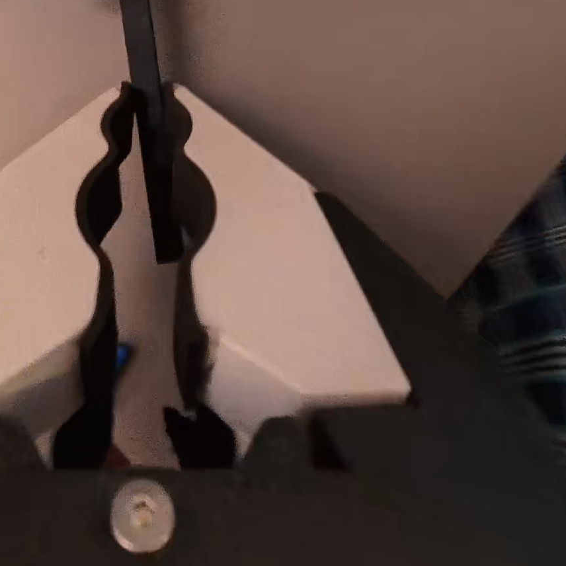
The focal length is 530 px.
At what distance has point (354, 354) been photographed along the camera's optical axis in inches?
3.00

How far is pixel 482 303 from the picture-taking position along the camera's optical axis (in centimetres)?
22.2

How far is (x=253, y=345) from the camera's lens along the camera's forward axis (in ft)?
0.242

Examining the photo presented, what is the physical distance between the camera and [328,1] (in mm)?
159

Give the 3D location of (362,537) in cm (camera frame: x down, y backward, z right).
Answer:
(2.1, -5.8, 0.6)

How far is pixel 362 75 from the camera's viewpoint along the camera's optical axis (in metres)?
0.167

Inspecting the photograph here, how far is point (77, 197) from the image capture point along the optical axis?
87 millimetres

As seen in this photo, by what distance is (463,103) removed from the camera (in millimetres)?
176

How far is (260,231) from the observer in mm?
89

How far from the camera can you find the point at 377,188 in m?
0.176
